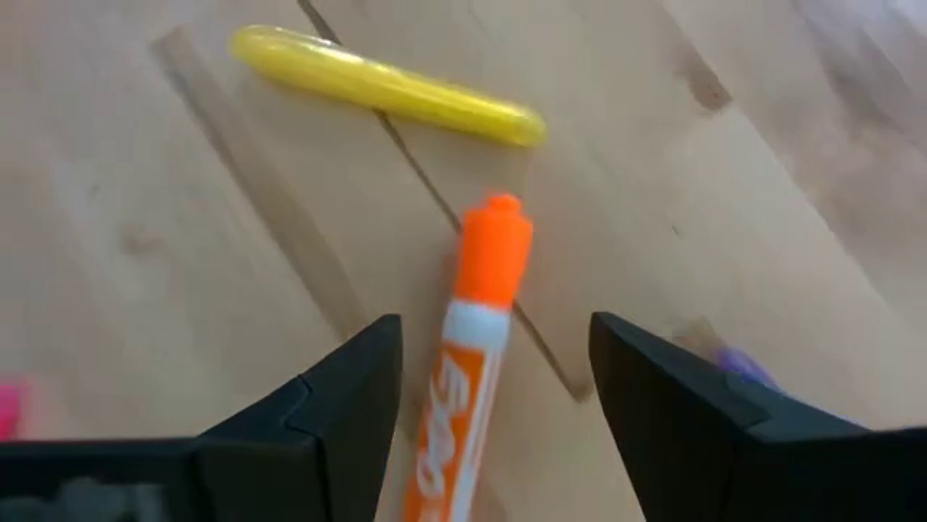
Q1. Should the gripper head left in the camera's view if it wants to get sideways closer to the yellow marker near (297, 58)?
A1. yes

Q2. If this photo is mirrored horizontally, which side of the yellow marker near (297, 58) will the orange marker near (497, 226) be on, left or right?
A2. left

